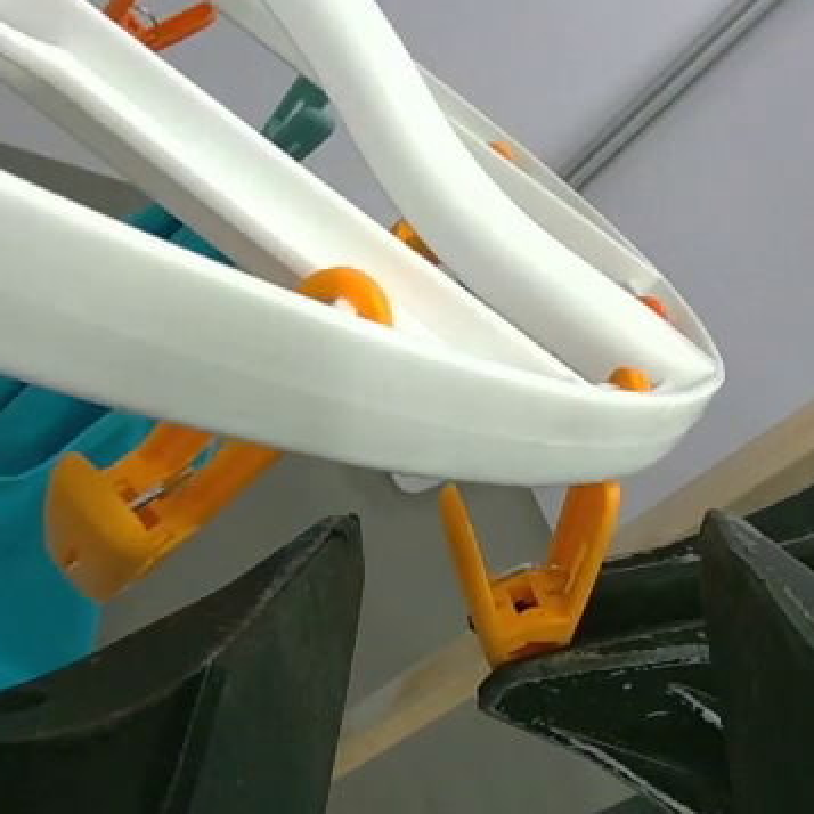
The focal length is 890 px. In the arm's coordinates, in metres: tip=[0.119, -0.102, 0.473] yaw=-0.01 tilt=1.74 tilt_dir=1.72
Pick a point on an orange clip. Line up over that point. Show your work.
Orange clip: at (527, 609)
Going straight down, the gripper lands at: (528, 530)
Error right in the image ~ 0.021 m
Error up in the image ~ 0.010 m (as if seen from straight overhead; perspective puts the point's pixel below the landing spot)
Image right, in the arm's axes = (cos(yaw), sin(yaw)) = (cos(-0.01), sin(-0.01)) = (1.000, -0.010)
Image up, in the arm's axes = (-sin(yaw), cos(yaw)) = (0.010, 1.000)
Move = error right * image right + error up * image up = 0.021 * (1.000, -0.010) + 0.010 * (0.010, 1.000) = (0.021, 0.010) m
Goal = tip + move = (0.119, -0.102) + (0.021, 0.010) = (0.140, -0.092) m
Length of the move = sqrt(0.021**2 + 0.010**2) = 0.023 m
Lined up to begin with (within 0.02 m)? 0.023 >= 0.02, so no
